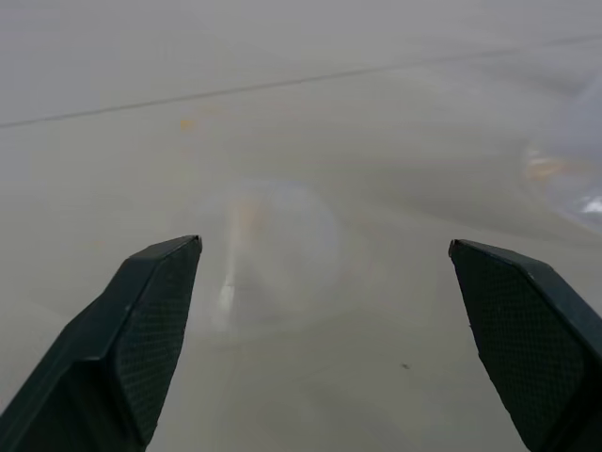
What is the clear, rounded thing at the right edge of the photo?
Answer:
It looks like a see-through plastic or glass item, perhaps a cup or bowl, partly out of view.
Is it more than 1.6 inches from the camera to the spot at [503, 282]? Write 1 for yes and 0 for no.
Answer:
1
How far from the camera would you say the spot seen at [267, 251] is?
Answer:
about 6.6 inches
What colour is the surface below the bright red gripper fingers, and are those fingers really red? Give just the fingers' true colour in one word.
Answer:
Black
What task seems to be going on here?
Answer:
Perhaps picking up a clear object
